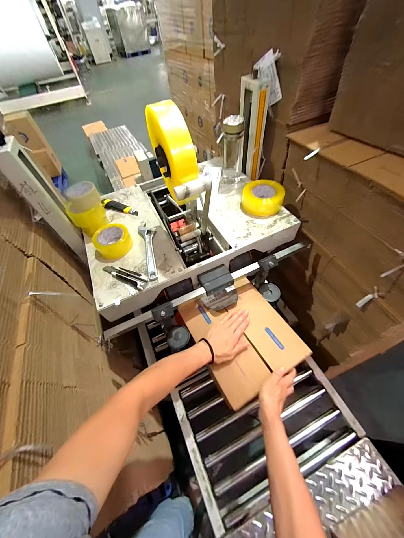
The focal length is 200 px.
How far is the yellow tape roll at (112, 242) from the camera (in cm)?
66.9
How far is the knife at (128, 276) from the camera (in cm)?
60.1
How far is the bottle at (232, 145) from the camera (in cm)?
77.3
